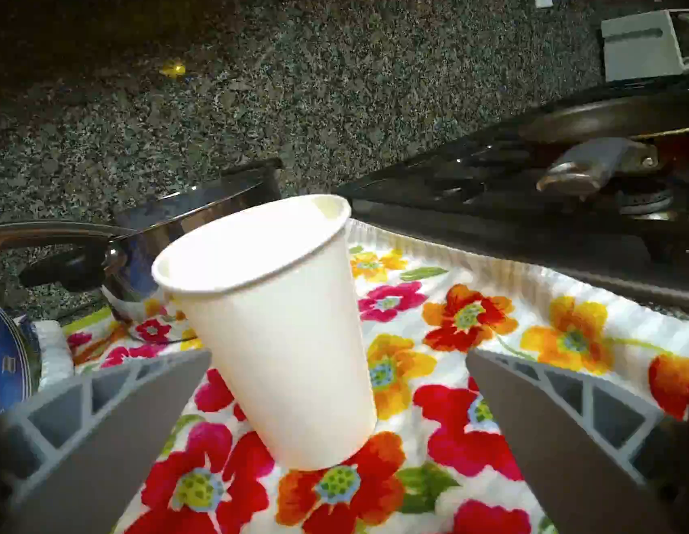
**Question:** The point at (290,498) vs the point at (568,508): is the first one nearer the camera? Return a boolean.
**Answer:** false

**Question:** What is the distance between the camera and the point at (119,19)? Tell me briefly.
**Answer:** Roughly 0.449 m from the viewpoint.

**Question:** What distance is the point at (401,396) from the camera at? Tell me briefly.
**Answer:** 0.203 m.

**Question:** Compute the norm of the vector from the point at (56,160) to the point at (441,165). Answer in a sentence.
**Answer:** It comes to 0.518 m.

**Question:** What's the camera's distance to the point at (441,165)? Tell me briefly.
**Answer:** Looks like 0.551 m.

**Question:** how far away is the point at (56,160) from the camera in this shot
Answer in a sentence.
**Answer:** It's about 0.452 m away.

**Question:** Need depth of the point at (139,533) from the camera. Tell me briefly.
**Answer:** Approximately 0.162 m.

